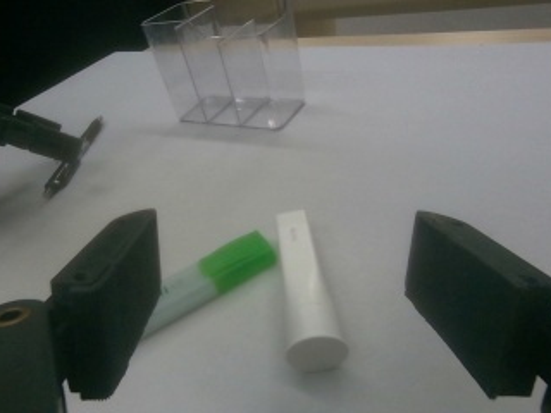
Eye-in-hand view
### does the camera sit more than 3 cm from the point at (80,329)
yes

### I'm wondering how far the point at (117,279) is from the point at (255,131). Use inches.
They're about 11.6 in apart.

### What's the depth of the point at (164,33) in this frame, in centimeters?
Depth: 32.5 cm.

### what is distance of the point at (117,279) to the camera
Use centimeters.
It's about 6.8 cm away.

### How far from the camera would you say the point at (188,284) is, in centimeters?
Looks like 20.3 cm.

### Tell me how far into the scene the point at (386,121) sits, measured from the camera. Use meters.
Maybe 0.321 m.

